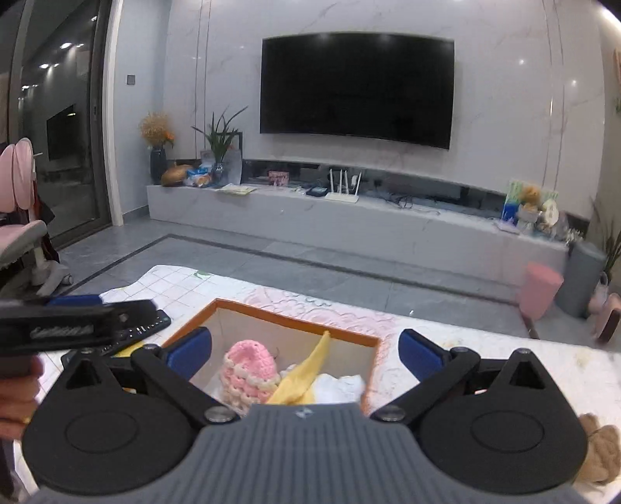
Query: Need the farther of pixel <152, 103> and pixel <498, 69> from the camera. Reply in plain English.
Result: That would be pixel <152, 103>.
Query: Depth of pixel <390, 294> from the viewer? Reply in plain English.
Result: Close to 133 cm.
Query: Find the distance between pixel <184, 69> and pixel <390, 294>. Reply in plain English.
Result: 222 cm
